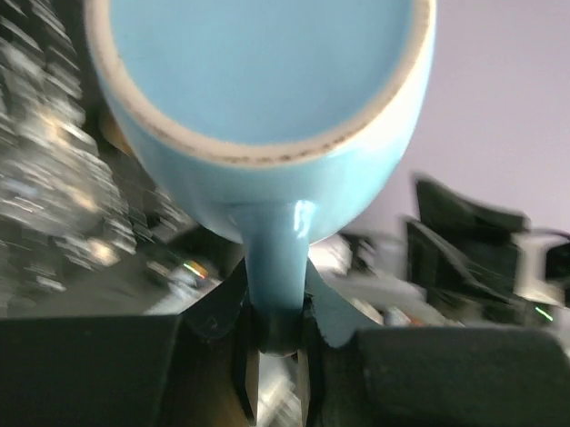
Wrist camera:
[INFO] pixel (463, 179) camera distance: 64.6 cm
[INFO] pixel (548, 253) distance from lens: 33.6 cm
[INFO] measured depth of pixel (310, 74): 6.8 cm
